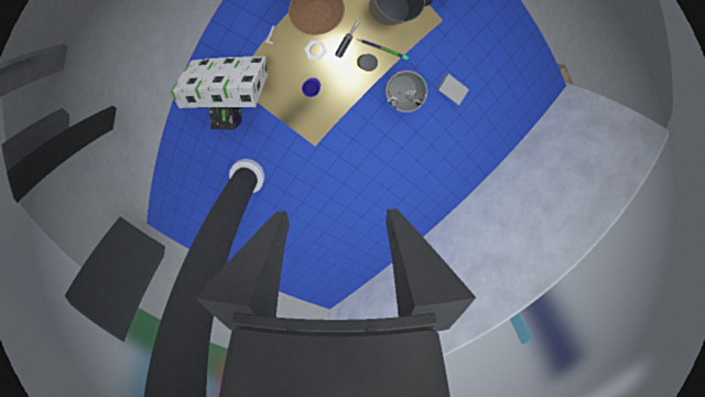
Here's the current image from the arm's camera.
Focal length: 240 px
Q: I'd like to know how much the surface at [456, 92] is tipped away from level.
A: ~1°
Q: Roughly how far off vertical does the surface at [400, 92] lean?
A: ~90°
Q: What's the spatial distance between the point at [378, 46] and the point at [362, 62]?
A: ~7cm
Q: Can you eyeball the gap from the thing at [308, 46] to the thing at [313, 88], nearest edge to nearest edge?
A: ~4cm
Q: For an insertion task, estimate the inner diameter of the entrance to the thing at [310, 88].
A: ~3cm
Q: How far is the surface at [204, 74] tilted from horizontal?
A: ~57°
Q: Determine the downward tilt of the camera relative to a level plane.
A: ~56°
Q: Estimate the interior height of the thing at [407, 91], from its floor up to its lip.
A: ~3cm
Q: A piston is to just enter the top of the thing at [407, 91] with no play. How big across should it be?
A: ~8cm
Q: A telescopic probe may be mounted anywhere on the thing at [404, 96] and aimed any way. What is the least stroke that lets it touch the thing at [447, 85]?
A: ~4cm
